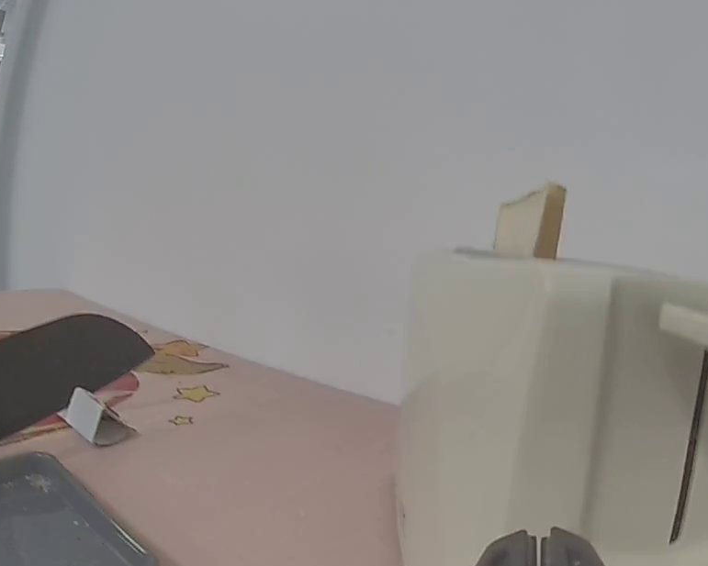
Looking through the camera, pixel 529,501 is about 105mm away.
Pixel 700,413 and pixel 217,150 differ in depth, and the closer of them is pixel 700,413.
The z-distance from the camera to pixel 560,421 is 103mm.
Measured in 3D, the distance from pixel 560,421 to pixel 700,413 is 48mm.
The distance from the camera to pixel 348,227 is 483mm.
